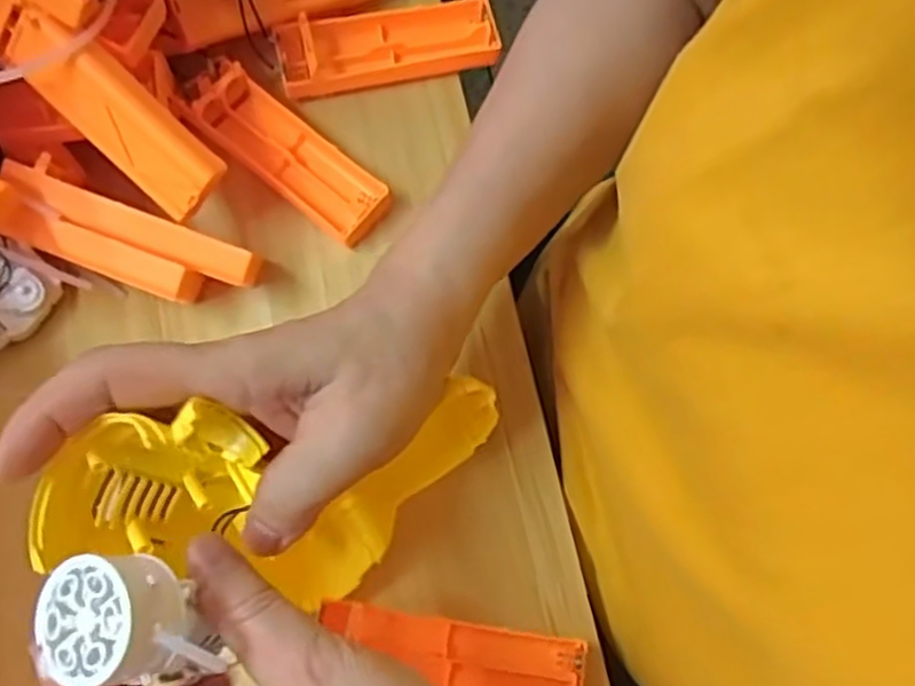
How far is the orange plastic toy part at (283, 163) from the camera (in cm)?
38.9
